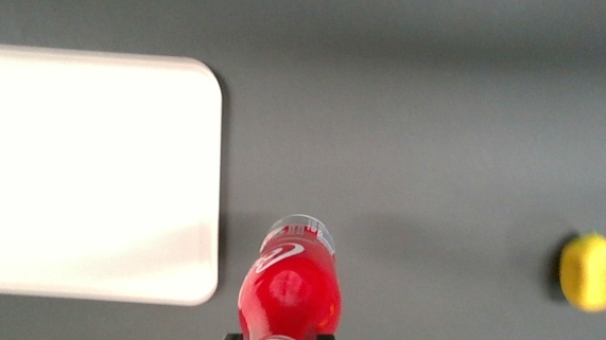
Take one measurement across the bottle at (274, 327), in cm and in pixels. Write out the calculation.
Physical size ≈ 4.5 cm
Edge pixels: (241, 326), (336, 329)
Apparent size = √((336 - 241)² + (329 - 326)²) = 95 px
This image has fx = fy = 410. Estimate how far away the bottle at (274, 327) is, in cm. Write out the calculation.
Depth = focal length · physical size / apparent size = 410 · 4.5 / 95 = 19.4 cm
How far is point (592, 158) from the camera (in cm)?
45.0
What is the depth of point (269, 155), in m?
0.444
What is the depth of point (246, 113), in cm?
43.3
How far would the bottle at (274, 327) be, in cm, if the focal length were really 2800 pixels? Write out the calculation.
Depth = focal length · physical size / apparent size = 2800 · 4.5 / 95 = 132.6 cm
